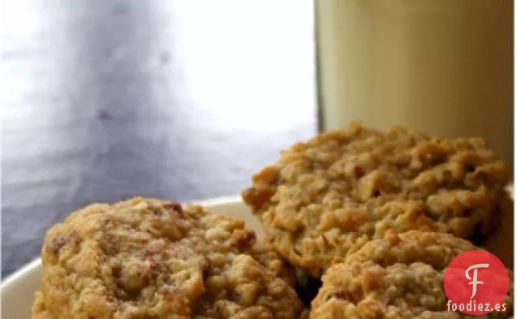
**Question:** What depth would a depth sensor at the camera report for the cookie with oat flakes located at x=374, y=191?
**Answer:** ~34 cm

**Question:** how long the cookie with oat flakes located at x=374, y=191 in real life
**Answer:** ~7 cm

